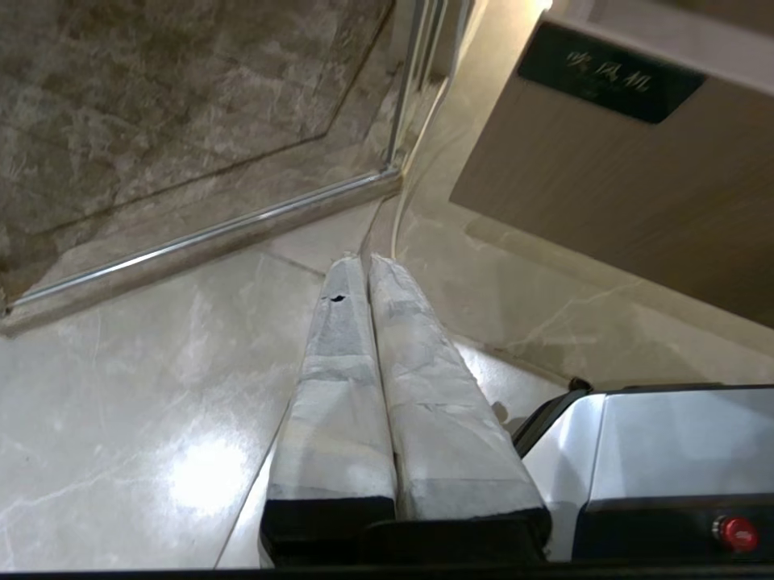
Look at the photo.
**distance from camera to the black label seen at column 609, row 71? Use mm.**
301

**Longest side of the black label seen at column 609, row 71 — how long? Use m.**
0.094

